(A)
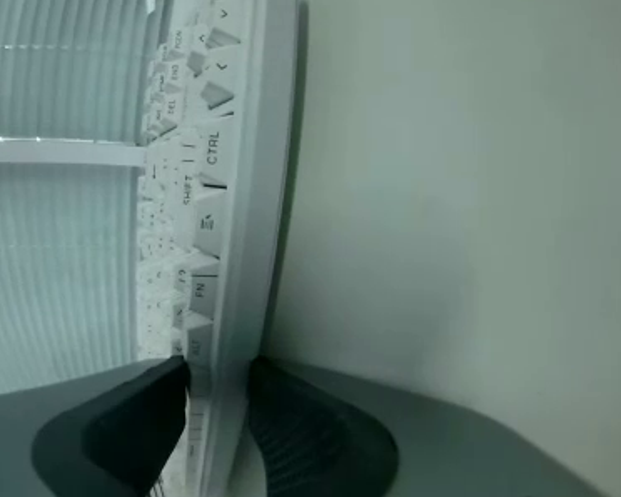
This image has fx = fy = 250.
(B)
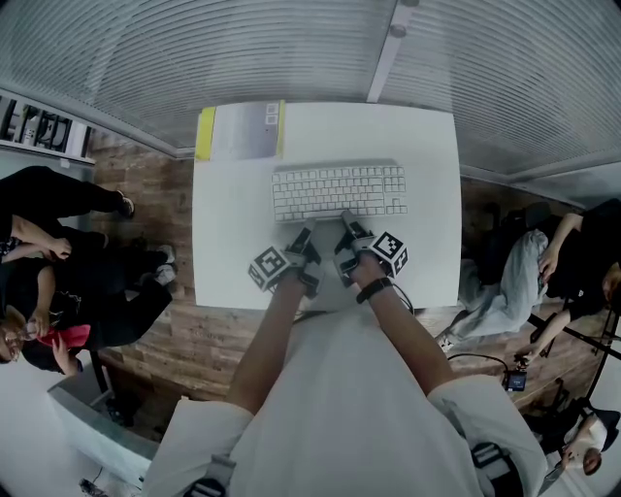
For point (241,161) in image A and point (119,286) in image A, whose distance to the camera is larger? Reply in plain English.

Between point (241,161) in image A and point (119,286) in image A, the object deeper in the scene is point (119,286) in image A.

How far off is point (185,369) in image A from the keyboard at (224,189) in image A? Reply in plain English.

A string stretched from the keyboard at (224,189) in image A to point (185,369) in image A would measure 0.075 m.

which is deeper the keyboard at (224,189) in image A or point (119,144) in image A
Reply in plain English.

Between the keyboard at (224,189) in image A and point (119,144) in image A, the object deeper in the scene is point (119,144) in image A.

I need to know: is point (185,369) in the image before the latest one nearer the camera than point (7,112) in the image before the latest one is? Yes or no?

yes

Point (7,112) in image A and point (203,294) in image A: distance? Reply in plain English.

The real-world distance between point (7,112) in image A and point (203,294) in image A is approximately 0.411 m.

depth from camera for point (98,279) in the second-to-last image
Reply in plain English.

The distance from the camera to point (98,279) in the second-to-last image comes out to 0.335 m.

